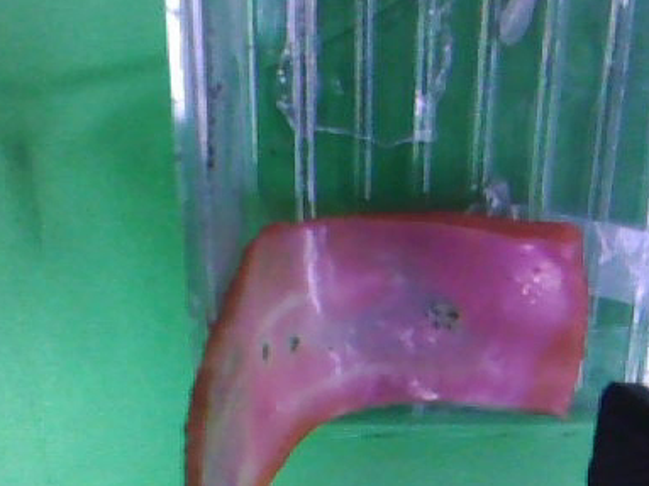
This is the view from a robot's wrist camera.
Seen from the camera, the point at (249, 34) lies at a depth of 149 mm.
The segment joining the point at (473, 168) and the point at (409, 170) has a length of 12 mm.
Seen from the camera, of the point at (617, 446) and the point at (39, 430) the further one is the point at (39, 430).
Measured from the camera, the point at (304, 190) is 160 mm away.
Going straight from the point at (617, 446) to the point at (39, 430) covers 118 mm.
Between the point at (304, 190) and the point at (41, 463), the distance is 85 mm.
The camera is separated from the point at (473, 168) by 160 mm.
